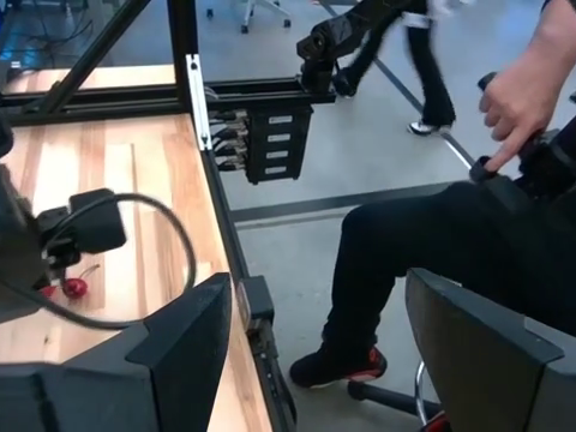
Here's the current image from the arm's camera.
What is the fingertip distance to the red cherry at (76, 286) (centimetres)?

About 39.0 cm from the red cherry at (76, 286).

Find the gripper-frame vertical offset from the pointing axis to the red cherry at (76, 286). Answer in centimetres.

Move the gripper 15.5 cm down.

